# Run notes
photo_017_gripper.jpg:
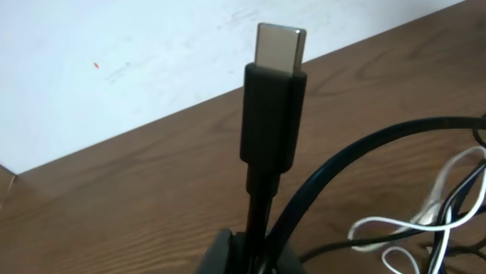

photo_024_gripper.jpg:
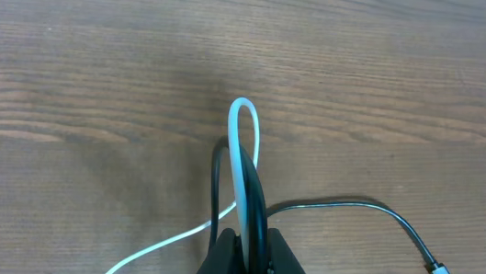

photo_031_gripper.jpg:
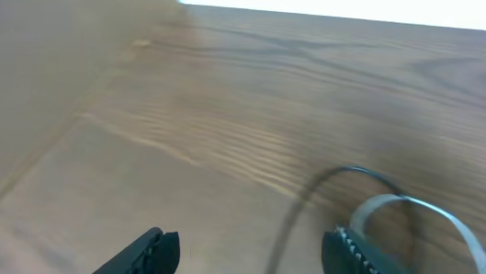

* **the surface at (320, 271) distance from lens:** 299 mm
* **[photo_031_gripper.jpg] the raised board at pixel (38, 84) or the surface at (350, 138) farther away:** The raised board at pixel (38, 84)
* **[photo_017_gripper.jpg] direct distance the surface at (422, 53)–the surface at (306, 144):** 284 mm
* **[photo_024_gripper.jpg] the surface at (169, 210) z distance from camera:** 282 mm
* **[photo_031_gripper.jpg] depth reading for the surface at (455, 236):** 285 mm
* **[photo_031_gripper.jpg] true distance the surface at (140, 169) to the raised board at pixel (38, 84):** 232 mm
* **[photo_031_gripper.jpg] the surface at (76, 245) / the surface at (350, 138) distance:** 378 mm
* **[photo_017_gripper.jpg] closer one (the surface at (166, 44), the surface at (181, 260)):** The surface at (181, 260)
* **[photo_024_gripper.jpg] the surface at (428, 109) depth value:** 369 mm
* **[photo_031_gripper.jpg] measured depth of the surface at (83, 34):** 528 mm
